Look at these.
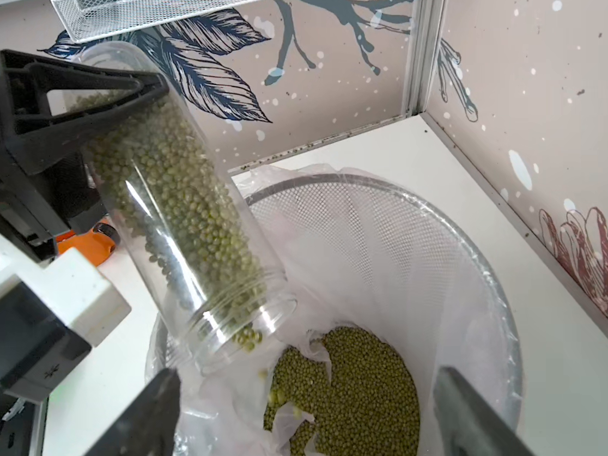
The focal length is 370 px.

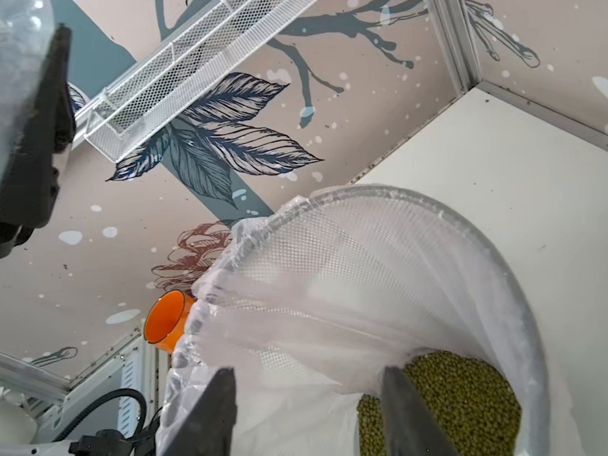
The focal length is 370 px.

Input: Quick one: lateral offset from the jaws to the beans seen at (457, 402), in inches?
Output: 6.1 inches right
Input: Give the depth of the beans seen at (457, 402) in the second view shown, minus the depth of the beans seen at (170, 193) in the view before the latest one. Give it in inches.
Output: 7.5 inches
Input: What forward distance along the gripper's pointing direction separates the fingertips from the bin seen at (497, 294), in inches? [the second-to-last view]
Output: ~4.9 inches
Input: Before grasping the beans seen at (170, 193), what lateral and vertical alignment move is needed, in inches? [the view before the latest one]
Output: 2.6 inches left, 0.0 inches up
